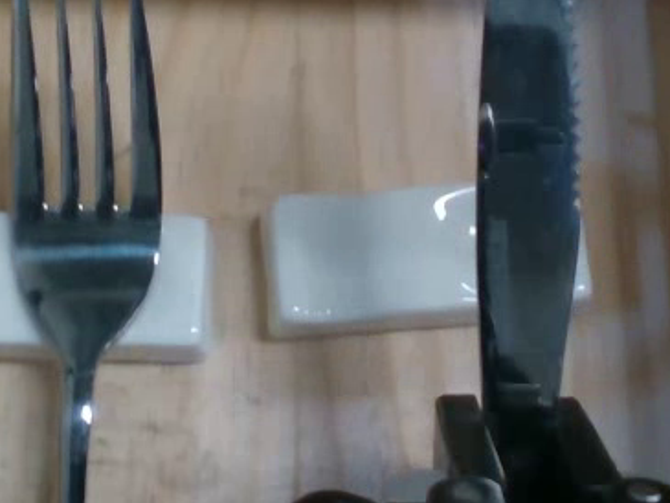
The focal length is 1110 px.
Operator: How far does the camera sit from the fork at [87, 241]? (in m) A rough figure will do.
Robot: 0.25 m.
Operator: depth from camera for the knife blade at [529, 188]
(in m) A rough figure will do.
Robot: 0.18 m.
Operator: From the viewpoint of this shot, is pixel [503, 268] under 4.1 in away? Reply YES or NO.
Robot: NO.
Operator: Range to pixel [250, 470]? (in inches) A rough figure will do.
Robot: 10 in.
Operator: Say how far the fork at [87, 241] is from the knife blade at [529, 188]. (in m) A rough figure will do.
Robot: 0.11 m.
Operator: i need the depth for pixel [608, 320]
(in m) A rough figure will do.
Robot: 0.28 m.
